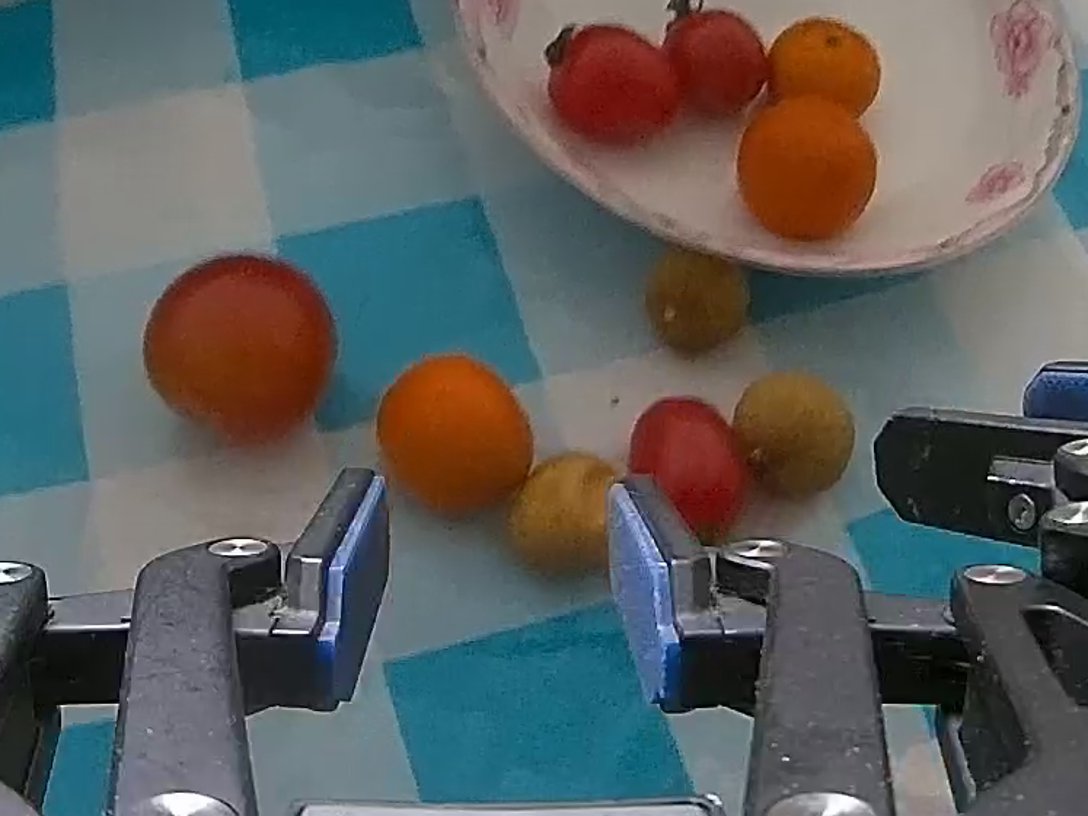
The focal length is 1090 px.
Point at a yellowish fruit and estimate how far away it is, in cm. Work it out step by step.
Location: (562, 503)
Edge pixels: (552, 572), (569, 452)
Size in the image = √((569 - 552)² + (572 - 452)²) = 121 px
Real size ≈ 2.6 cm
Distance from the camera = focal length × real size / size in the image = 1090 × 2.6 / 121 = 23.4 cm
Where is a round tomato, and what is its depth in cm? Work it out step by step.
Location: (610, 76)
Edge pixels: (548, 85), (677, 85)
Size in the image = 677 - 548 = 129 px
Real size ≈ 3.5 cm
Distance from the camera = focal length × real size / size in the image = 1090 × 3.5 / 129 = 29.6 cm
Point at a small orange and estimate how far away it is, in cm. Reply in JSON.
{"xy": [804, 155], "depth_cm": 26.6}
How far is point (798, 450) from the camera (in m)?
0.238
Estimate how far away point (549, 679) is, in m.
0.224
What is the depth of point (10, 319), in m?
0.263
